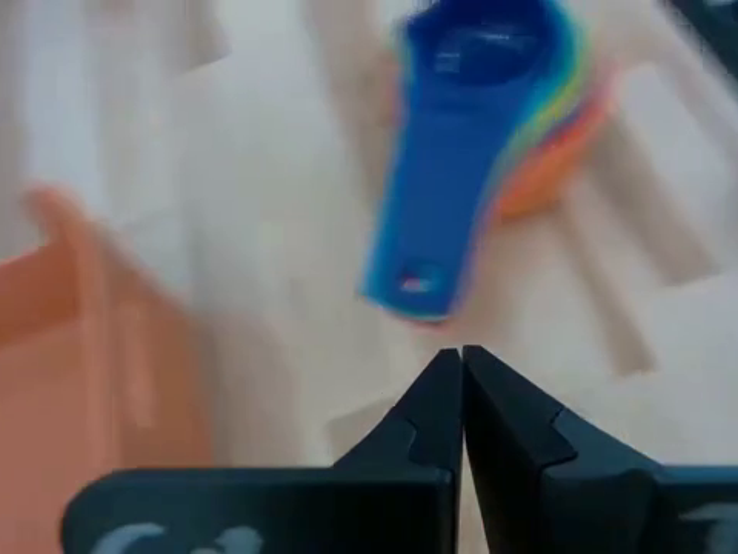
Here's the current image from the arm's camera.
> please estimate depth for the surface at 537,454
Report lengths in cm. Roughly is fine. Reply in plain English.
The distance from the camera to the surface at 537,454 is 6 centimeters.
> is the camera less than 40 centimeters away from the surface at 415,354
yep
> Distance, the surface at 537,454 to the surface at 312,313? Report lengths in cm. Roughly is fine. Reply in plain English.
The surface at 537,454 and the surface at 312,313 sit about 18 centimeters from each other.
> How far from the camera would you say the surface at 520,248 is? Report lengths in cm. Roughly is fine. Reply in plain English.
The z-distance from the camera to the surface at 520,248 is 22 centimeters.
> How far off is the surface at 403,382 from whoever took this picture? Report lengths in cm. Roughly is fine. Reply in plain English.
By my estimate, the surface at 403,382 is 21 centimeters from the camera.
